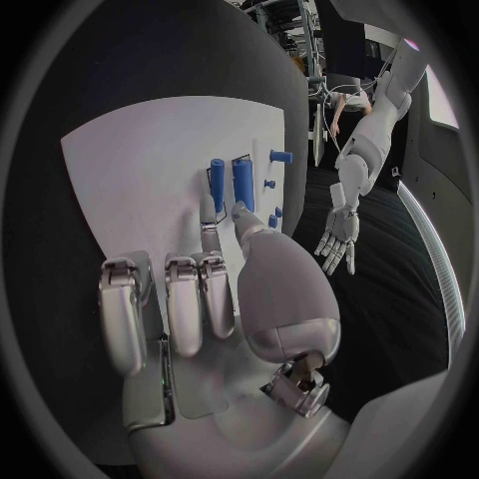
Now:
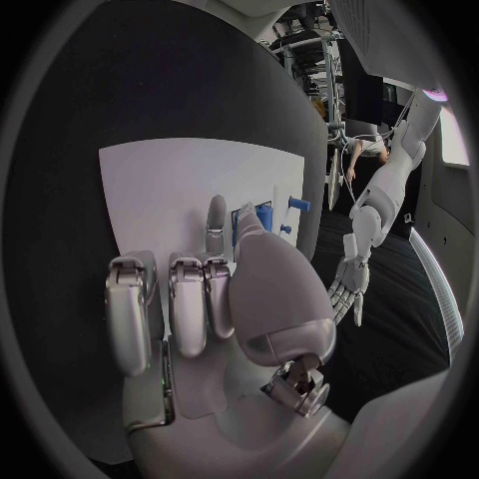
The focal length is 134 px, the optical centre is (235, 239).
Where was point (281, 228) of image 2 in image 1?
[265, 183]
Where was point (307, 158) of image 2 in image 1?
[287, 109]
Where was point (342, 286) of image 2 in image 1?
[333, 237]
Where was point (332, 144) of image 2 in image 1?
[314, 99]
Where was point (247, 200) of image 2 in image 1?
[225, 156]
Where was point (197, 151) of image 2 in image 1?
[163, 112]
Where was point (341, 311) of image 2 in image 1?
[334, 262]
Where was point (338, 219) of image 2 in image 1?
[325, 174]
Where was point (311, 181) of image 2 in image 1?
[293, 133]
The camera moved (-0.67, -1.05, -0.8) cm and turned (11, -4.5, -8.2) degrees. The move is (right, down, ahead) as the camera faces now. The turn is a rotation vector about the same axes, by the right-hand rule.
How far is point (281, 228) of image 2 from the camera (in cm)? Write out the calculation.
Match in image 1: (265, 183)
Lens distortion: too large to triangulate
Estimated depth ≈ 26.2 cm
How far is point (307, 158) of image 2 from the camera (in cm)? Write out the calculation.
Match in image 1: (287, 109)
Lens distortion: too large to triangulate
Estimated depth ≈ 33.9 cm
